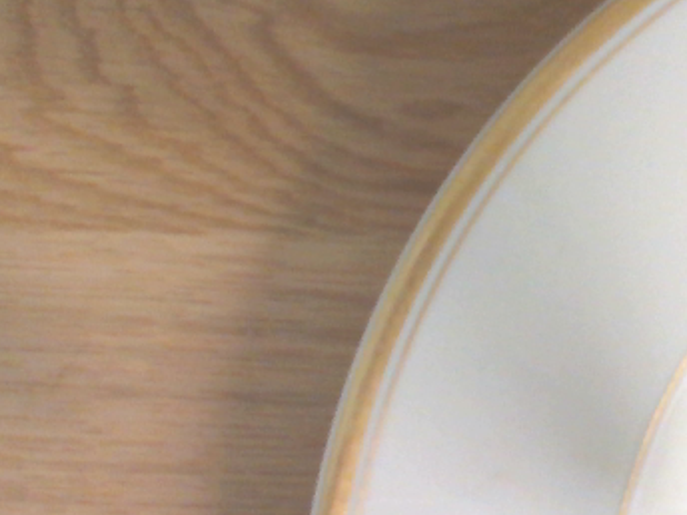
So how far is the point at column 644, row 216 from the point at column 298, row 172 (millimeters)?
55 millimeters
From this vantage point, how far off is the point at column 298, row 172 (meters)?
0.196 meters
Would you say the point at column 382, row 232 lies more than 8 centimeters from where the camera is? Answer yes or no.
Yes
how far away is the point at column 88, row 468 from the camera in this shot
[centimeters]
19.6 centimeters
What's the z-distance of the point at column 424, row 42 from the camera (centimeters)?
19.5 centimeters
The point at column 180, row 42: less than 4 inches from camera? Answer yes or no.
No
